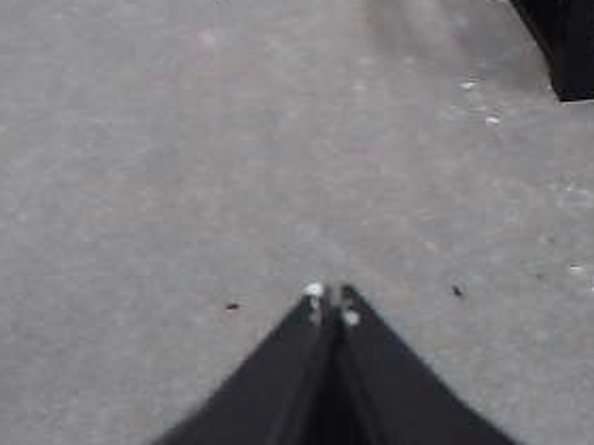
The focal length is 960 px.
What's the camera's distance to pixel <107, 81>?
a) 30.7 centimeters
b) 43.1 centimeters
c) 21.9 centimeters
b
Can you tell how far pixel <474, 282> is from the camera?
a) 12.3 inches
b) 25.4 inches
a
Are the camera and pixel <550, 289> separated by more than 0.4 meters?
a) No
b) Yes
a
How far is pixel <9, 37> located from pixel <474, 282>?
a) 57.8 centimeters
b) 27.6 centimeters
b
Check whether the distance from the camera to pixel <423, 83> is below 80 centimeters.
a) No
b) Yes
b
